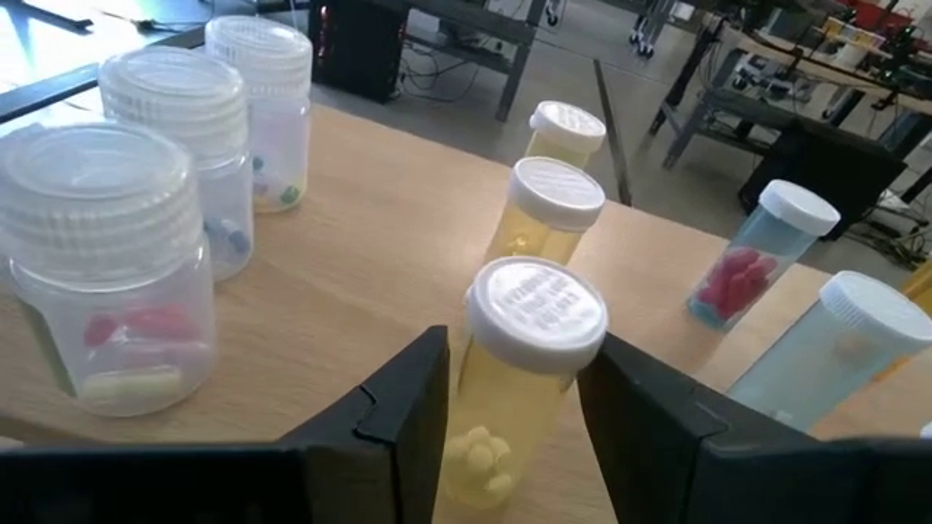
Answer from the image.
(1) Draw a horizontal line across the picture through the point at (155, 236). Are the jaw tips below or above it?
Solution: Below.
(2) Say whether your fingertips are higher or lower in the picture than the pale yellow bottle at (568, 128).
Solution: Lower.
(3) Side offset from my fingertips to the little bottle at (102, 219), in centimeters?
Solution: 7.8 cm to the left.
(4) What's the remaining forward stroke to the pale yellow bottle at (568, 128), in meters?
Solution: 0.074 m.
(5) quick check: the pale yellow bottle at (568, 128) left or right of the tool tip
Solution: Right.
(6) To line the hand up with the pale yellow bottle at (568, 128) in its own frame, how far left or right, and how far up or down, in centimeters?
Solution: 2.2 cm to the right and 4.2 cm up.
